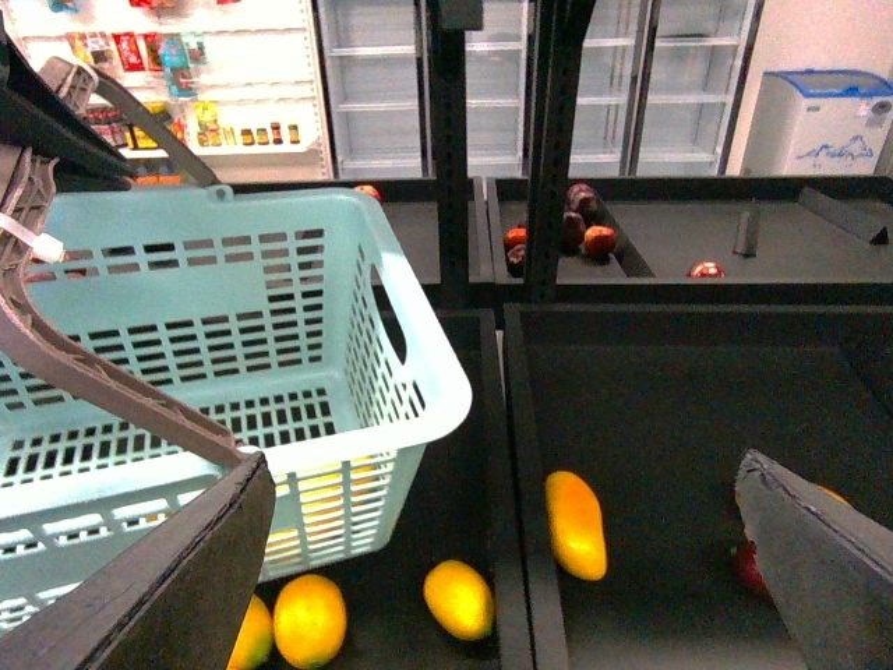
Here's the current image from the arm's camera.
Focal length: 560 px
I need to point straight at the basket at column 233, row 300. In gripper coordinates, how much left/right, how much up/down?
Left 19.7 centimeters; down 14.3 centimeters

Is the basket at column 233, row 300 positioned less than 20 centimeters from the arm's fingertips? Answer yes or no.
No

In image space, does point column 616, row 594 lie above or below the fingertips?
Below

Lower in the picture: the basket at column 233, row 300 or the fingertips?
The fingertips

